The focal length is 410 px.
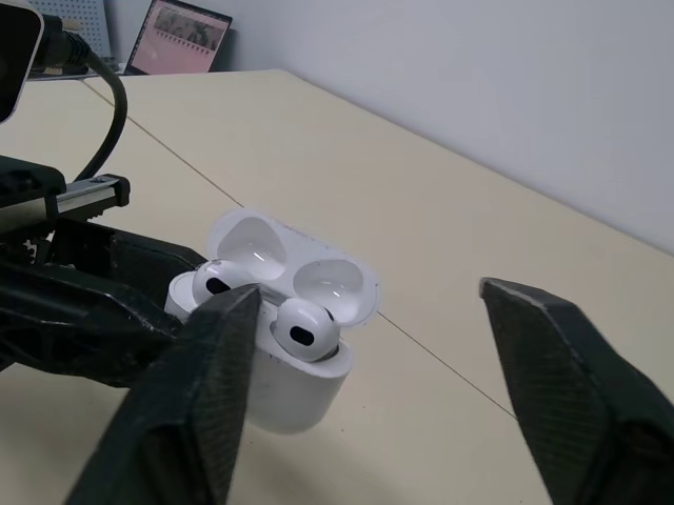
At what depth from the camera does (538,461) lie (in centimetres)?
7.6

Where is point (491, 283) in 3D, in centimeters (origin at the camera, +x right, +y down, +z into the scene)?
(3.6, 0.7, 9.7)

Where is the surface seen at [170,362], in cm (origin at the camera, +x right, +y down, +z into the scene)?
(-2.6, 1.7, 6.4)

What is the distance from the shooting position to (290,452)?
22.5 centimetres

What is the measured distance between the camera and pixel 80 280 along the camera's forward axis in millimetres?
95

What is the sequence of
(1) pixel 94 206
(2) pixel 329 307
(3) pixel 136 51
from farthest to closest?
(3) pixel 136 51 → (1) pixel 94 206 → (2) pixel 329 307

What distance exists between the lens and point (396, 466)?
23.0cm

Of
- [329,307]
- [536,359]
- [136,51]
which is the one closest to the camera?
[536,359]

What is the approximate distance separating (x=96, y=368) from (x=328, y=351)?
50 millimetres

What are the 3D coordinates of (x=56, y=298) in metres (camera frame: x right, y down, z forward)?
(-0.063, 0.010, 0.092)

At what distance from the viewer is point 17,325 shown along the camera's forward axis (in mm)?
87

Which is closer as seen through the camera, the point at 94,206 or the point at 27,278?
the point at 27,278

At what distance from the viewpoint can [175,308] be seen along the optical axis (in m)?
0.095

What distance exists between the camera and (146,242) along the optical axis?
0.140m

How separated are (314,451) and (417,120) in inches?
24.66

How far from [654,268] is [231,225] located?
1.825 feet

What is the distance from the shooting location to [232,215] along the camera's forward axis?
0.360 feet

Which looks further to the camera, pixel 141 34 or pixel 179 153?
pixel 141 34

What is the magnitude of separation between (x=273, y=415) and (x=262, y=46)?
3.133 ft

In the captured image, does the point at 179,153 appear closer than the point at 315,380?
No

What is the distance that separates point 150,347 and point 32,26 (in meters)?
0.104

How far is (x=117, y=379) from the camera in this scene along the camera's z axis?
0.088m

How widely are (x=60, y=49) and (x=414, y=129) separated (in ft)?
2.179
